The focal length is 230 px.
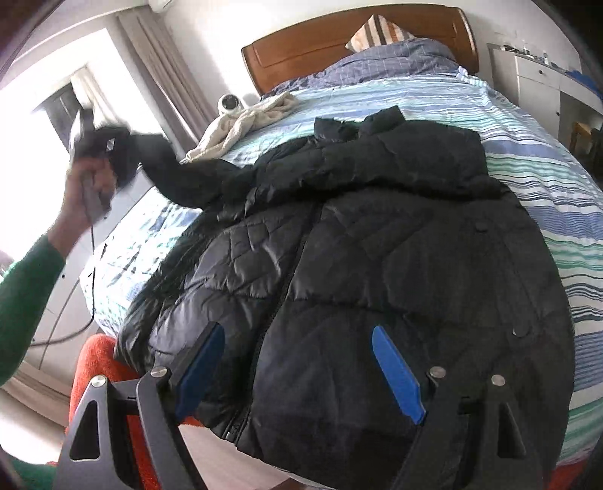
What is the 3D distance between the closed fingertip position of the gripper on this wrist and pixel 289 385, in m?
0.046

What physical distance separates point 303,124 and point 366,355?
70.6 centimetres

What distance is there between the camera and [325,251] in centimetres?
20.1

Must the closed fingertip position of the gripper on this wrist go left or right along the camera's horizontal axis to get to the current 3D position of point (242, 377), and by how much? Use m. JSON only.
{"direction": "left", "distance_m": 0.045}

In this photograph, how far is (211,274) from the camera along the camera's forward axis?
0.229 metres

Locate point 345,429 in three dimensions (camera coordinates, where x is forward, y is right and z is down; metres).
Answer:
(0.107, 0.028, 0.100)

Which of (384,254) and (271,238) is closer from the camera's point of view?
(384,254)

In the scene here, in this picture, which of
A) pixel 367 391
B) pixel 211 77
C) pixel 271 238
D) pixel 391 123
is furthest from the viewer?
pixel 211 77

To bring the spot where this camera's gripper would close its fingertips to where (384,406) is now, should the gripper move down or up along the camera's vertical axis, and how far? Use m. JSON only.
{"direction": "down", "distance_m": 0.048}

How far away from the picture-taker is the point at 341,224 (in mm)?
221

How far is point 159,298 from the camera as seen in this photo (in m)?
0.245

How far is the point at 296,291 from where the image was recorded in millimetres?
183

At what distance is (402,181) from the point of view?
0.800 feet

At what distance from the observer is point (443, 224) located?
191 millimetres

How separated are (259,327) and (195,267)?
0.145 metres

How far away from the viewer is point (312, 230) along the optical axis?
9.00 inches

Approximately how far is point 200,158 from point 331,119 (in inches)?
16.49

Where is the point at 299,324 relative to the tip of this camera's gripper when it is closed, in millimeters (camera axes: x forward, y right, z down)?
(29, 0, 10)

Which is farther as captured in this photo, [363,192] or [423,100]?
[423,100]

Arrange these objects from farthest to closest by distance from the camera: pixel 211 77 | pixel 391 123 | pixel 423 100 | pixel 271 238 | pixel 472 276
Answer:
1. pixel 211 77
2. pixel 423 100
3. pixel 391 123
4. pixel 271 238
5. pixel 472 276

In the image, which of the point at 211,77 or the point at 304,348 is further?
the point at 211,77

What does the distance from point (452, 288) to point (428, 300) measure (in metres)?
0.023

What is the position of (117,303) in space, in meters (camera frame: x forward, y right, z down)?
(0.339, -0.349, 0.085)

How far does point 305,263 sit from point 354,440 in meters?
0.145

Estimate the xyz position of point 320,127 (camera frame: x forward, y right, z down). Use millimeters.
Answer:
(477, 51, -309)

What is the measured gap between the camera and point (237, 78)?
1557 mm

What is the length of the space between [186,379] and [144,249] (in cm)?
48.7
